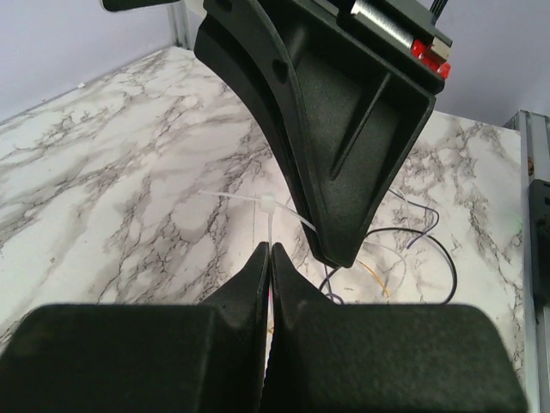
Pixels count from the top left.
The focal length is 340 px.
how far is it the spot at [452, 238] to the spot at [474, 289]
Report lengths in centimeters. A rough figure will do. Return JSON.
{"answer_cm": 6}

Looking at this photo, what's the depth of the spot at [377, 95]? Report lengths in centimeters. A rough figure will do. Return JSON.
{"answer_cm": 13}

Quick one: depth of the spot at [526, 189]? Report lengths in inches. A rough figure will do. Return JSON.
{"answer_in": 17}

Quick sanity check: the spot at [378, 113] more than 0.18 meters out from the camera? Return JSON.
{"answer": false}

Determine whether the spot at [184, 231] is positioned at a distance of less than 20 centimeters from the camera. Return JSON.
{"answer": false}

